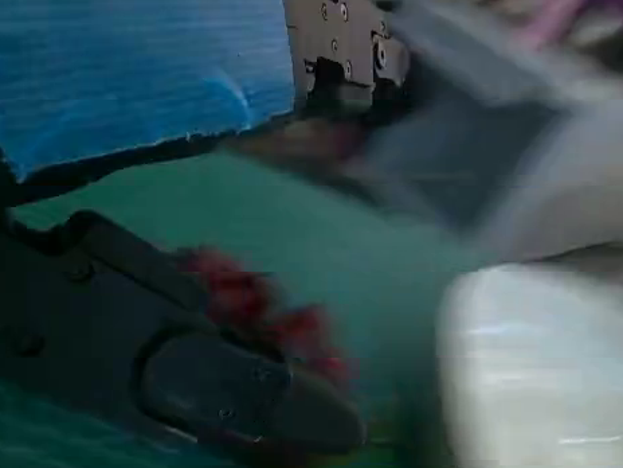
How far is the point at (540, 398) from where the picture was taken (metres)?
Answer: Estimated at 0.298 m.
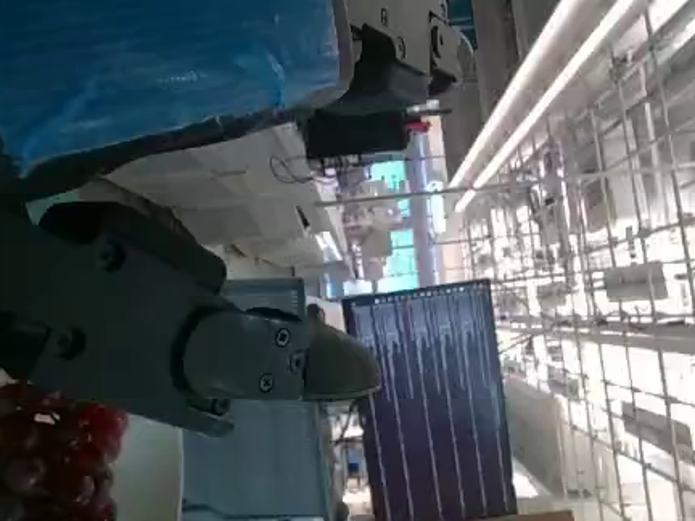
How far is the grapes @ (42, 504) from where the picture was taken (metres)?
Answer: Estimated at 0.296 m.
